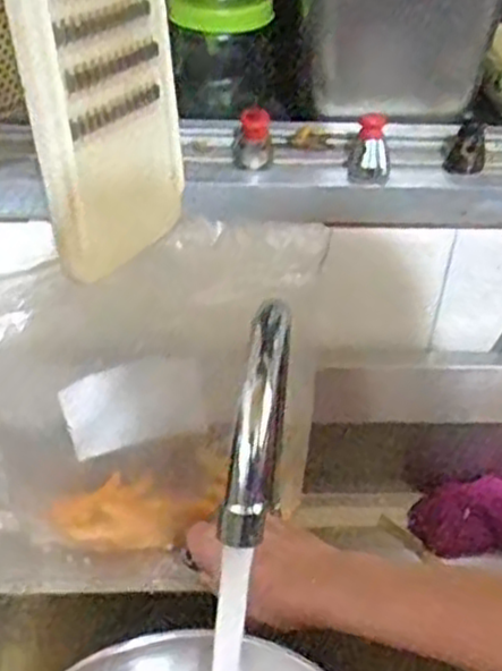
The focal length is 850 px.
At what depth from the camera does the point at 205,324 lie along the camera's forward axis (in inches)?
20.96

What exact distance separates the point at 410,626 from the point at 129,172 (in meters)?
0.281

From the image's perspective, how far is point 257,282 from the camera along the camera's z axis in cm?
50.4

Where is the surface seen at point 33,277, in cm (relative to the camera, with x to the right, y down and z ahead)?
(-12.7, -3.3, 51.0)

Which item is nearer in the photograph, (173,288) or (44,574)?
(173,288)

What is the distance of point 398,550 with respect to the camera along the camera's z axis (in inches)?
26.42

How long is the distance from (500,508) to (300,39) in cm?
38.8

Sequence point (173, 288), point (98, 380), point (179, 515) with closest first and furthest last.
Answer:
point (173, 288) → point (98, 380) → point (179, 515)

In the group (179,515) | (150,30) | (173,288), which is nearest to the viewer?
(150,30)

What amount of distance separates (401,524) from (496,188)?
10.74 inches

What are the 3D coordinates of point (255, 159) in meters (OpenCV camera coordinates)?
(0.004, -0.116, 0.579)

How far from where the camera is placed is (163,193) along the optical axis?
0.465m

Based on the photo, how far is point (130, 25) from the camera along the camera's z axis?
16.76 inches

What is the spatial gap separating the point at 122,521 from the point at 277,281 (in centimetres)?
25.1

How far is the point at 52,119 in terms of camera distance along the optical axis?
1.242 feet

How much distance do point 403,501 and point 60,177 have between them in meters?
0.404

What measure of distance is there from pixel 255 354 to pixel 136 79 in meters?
0.149

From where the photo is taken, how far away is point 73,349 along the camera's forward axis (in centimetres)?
55.8

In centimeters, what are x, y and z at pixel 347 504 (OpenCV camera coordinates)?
(7.7, 13.6, 67.1)

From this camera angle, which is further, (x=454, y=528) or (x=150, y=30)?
(x=454, y=528)

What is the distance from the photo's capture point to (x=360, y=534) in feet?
2.201

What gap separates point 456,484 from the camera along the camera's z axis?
66.9 cm

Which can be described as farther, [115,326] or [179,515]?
[179,515]
